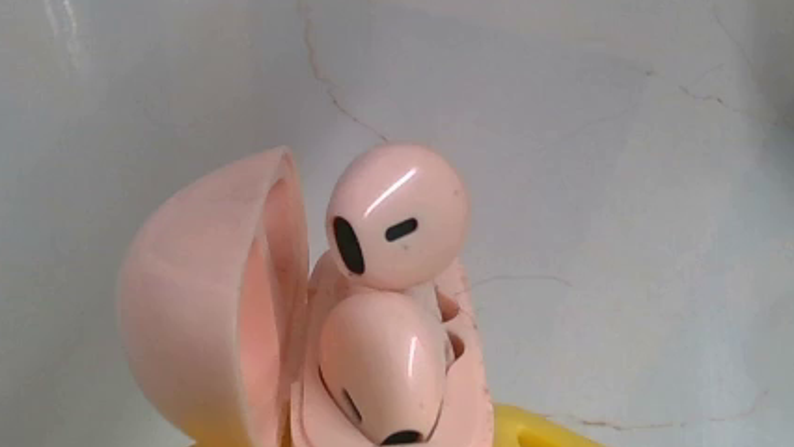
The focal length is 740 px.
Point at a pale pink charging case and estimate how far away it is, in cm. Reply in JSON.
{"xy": [222, 311], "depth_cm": 6.5}
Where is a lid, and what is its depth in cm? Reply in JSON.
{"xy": [215, 274], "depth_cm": 6.9}
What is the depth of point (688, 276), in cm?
30.8
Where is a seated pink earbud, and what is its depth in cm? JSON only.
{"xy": [384, 360], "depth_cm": 6.9}
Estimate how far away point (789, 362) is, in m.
0.278
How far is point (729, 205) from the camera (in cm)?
34.6
